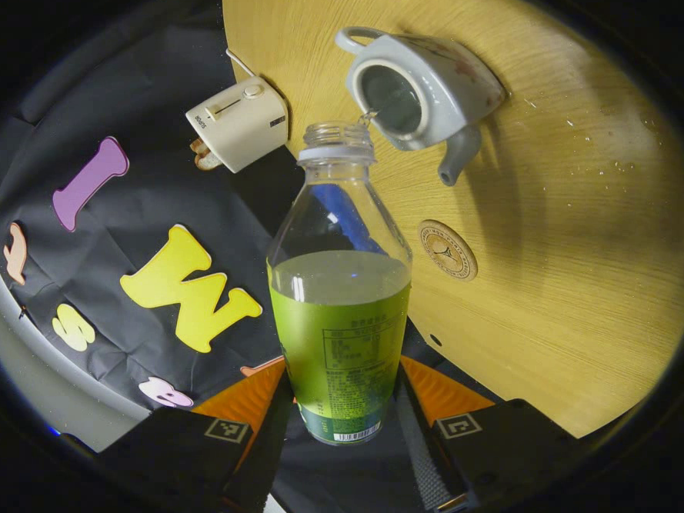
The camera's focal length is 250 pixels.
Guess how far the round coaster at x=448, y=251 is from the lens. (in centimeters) I'd say 33.2cm.
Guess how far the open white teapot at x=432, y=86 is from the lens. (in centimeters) I'd say 7.8cm.
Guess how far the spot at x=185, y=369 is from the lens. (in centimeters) I'd say 57.6cm.
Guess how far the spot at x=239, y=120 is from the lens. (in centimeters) I'd say 27.8cm.
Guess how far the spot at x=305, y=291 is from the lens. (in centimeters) I'd say 8.2cm.
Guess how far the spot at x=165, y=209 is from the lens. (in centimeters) I'd say 47.1cm.
